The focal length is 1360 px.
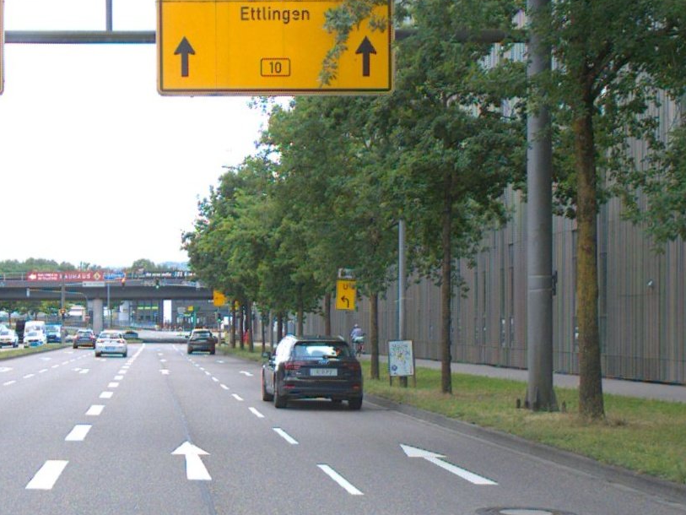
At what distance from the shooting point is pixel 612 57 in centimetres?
1957

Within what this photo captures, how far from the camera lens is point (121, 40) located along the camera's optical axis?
22899 mm

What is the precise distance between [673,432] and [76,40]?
11.3 metres

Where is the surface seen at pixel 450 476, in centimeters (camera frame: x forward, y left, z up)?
(1474, -114, -224)

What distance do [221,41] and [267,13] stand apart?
0.88 meters

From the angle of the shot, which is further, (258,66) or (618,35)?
(258,66)

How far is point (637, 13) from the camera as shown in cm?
1832

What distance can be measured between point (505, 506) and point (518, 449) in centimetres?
622

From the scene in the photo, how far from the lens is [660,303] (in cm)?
3680

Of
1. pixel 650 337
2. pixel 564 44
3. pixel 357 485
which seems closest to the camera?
pixel 357 485

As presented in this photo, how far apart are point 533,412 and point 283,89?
21.5 feet

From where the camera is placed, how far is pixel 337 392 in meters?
26.6

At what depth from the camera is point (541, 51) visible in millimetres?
23849

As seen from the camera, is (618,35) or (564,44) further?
(618,35)

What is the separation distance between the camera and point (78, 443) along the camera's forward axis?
17.9m

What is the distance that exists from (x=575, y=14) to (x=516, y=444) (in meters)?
5.66

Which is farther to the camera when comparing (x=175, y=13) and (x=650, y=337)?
(x=650, y=337)

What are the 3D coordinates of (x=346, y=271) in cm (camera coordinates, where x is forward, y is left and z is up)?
(4294, -10, -42)

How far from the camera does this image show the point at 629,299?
127 feet

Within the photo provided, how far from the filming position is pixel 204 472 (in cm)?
1450

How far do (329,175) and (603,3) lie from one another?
2287 centimetres

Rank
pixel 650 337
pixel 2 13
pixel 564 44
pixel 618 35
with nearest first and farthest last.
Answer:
pixel 564 44 → pixel 618 35 → pixel 2 13 → pixel 650 337

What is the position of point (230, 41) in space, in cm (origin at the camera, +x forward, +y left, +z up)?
(2297, 189, 345)
